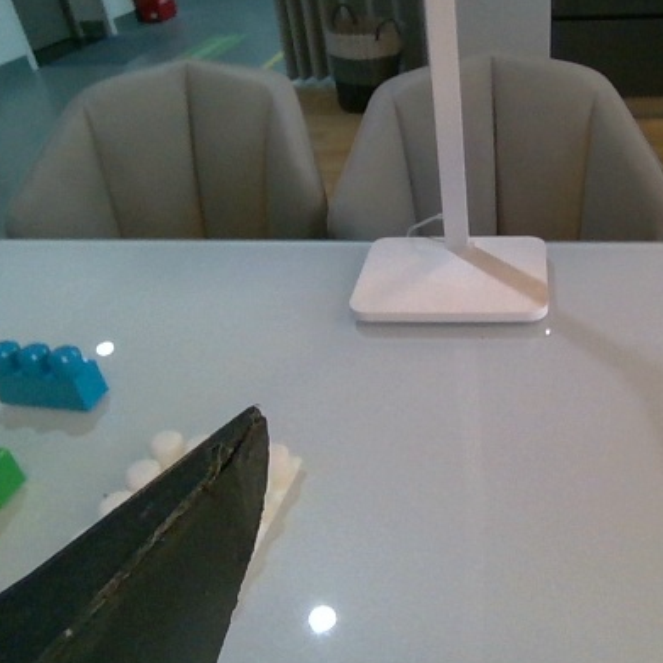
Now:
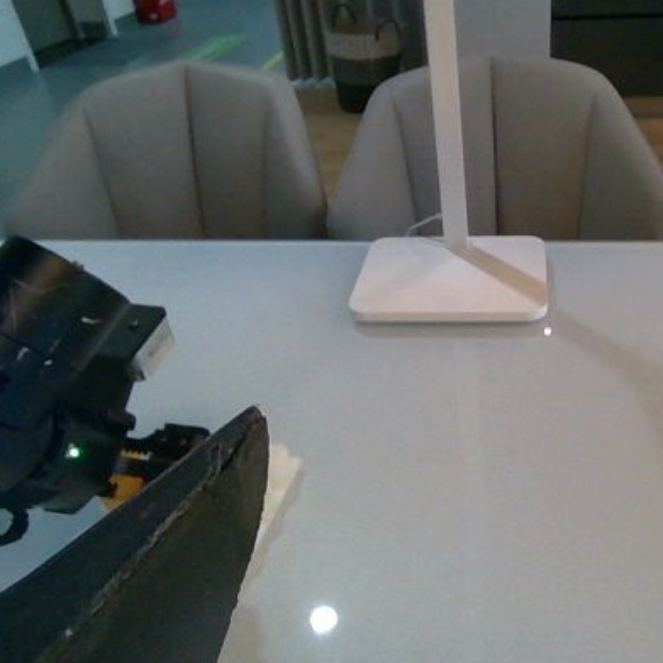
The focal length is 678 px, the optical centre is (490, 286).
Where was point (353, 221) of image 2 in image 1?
[354, 221]
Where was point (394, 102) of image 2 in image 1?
[395, 102]
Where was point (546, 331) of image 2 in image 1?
[547, 331]
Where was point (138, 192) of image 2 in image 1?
[138, 191]
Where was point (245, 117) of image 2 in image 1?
[245, 117]
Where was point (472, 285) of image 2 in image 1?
[472, 285]
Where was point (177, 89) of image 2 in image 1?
[177, 88]
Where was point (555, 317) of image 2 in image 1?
[556, 318]
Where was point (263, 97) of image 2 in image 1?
[263, 96]
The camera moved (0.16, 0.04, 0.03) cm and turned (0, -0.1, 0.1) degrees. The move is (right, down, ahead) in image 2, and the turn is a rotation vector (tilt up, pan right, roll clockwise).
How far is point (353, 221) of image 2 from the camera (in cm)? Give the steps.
Same point in image 1: (354, 221)
Lens distortion: small
Without the rotation = (354, 221) rotated by (0, 0.1, -0.1) degrees = (355, 221)
Disparity in x = 355 - 353 = 2 px, too small to triangulate
Estimated depth ~ 98.0 cm
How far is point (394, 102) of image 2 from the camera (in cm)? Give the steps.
Same point in image 1: (395, 102)
Lens distortion: small
Without the rotation = (395, 102) rotated by (0, 0.1, -0.1) degrees = (396, 102)
Disparity in x = 396 - 394 = 2 px, too small to triangulate
Estimated depth ~ 101.9 cm
